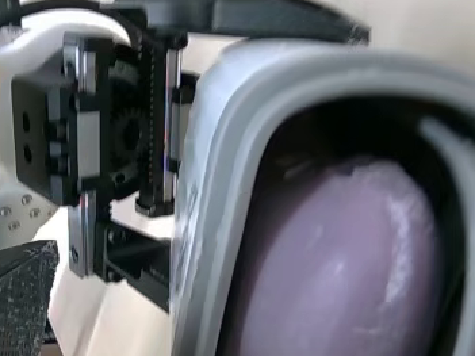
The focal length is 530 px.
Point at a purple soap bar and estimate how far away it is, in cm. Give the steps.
Pixel: (337, 312)
Edges: (231, 291), (431, 338)
Span in the image = √((431 − 231)² + (338 − 291)²) = 205 px
Physical span ≈ 2.4 cm
Depth = focal length × physical span / span in the image = 530 × 2.4 / 205 = 6.2 cm
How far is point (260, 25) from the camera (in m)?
0.11
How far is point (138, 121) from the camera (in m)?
0.17
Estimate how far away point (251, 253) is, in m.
0.07
